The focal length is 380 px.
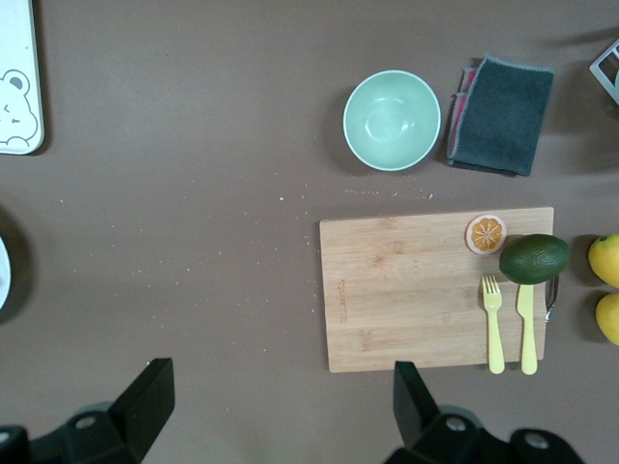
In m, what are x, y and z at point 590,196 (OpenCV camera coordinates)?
(0.397, -0.053, 0.527)

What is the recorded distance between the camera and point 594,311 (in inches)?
22.18

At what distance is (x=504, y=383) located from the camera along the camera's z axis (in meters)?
0.589

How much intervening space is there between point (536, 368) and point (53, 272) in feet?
2.457

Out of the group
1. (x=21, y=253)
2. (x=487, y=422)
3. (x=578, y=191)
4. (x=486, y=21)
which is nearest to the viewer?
(x=486, y=21)

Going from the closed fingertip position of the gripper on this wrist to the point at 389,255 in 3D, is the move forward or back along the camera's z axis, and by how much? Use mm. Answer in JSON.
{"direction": "forward", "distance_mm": 372}

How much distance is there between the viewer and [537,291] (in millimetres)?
542

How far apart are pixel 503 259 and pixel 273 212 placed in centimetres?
32.5

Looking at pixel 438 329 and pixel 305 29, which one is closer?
pixel 305 29

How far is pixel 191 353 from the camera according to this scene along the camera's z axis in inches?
23.23

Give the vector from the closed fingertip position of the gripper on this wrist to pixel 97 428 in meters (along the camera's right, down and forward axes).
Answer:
(-0.049, -0.005, -0.061)

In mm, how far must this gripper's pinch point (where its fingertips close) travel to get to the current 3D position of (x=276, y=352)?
443

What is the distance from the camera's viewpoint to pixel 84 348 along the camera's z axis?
23.30 inches

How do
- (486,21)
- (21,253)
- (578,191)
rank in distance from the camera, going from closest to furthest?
(486,21) → (578,191) → (21,253)

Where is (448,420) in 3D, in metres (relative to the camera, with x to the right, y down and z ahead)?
(0.039, 0.053, 0.106)

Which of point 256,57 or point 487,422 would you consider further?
point 487,422

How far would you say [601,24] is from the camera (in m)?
0.484

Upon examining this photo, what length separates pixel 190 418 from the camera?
0.614 meters

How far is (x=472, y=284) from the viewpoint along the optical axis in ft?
1.777

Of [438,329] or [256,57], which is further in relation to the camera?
[438,329]

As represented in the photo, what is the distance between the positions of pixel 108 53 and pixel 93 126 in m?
0.100

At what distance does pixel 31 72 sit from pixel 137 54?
0.147 m

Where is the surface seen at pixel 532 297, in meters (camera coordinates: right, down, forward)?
(0.321, 0.093, 0.541)

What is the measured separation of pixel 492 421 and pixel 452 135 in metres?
0.463

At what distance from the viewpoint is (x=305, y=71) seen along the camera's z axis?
0.501 m

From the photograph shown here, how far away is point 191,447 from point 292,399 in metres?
0.195

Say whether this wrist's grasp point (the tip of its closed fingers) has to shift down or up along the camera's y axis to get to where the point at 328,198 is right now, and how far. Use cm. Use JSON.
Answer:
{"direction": "up", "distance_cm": 11.0}
